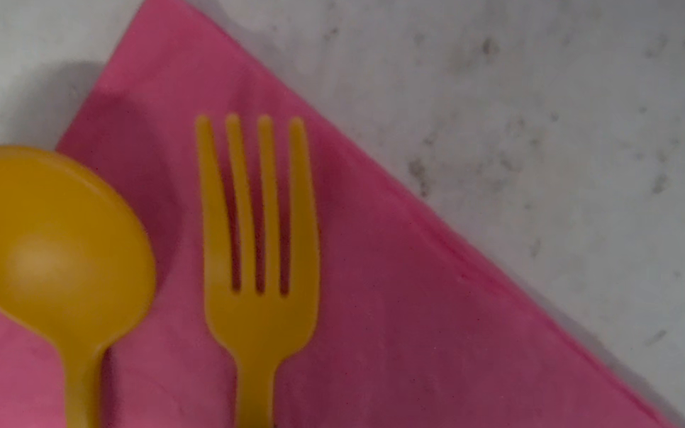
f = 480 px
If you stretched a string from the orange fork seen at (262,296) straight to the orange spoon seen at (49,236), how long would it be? 4.1 cm.
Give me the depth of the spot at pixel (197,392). 10.1 cm.
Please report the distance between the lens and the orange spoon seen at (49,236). 7.8 cm.
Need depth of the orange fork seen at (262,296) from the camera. 9.2 cm.
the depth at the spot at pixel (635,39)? 8.8 cm.
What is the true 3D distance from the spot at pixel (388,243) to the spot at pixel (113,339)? 5.8 cm.
